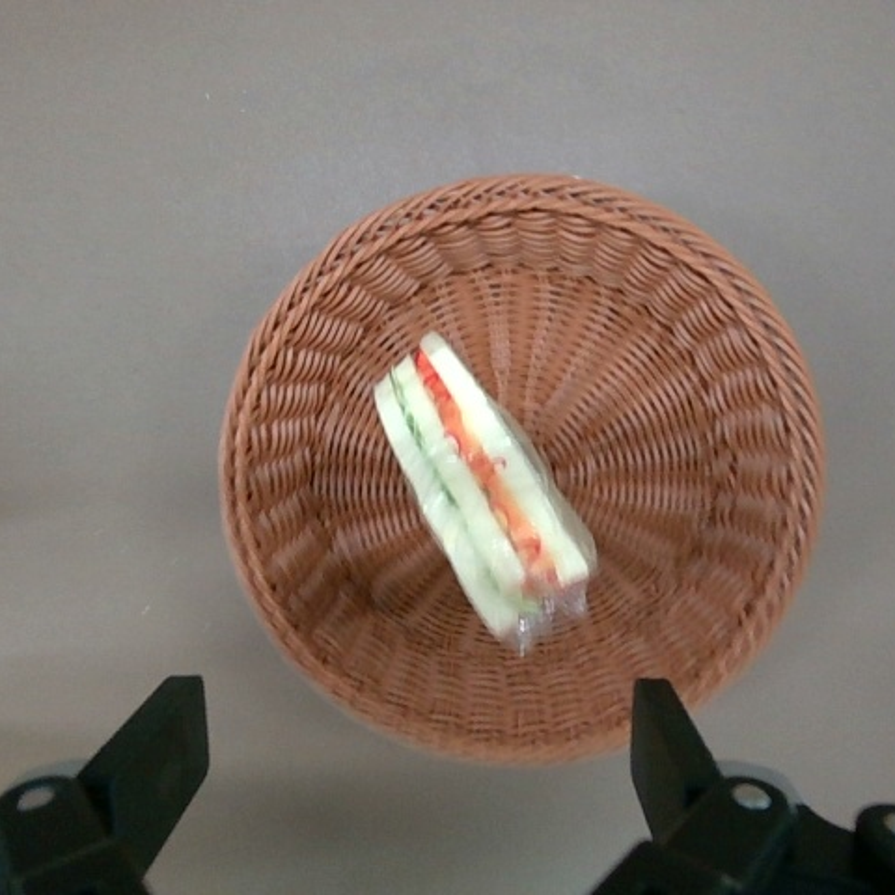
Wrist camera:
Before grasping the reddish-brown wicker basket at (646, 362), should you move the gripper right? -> yep
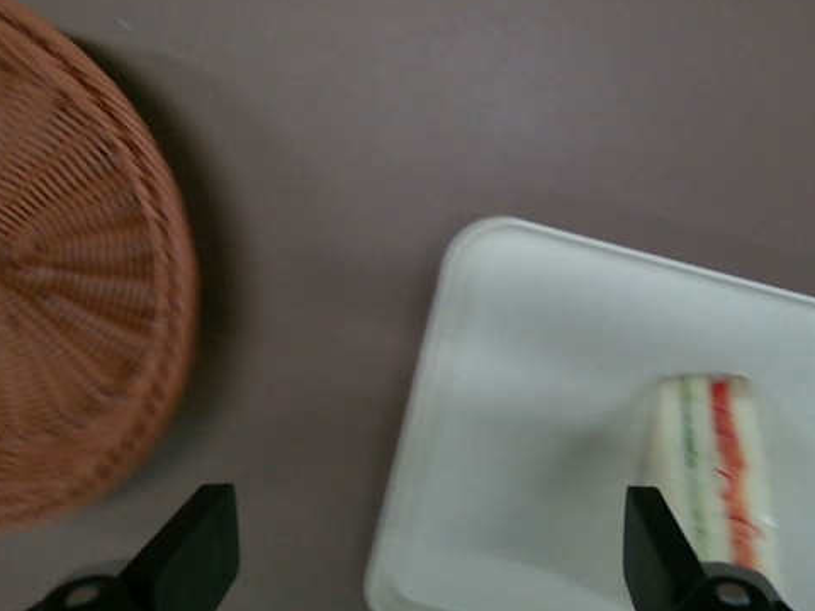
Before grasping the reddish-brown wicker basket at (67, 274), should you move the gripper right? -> nope
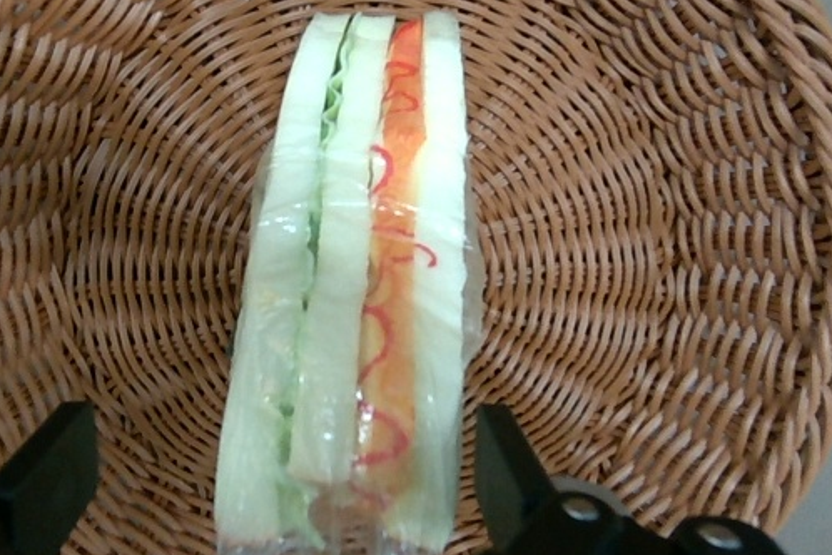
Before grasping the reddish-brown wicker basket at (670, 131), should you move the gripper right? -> yep
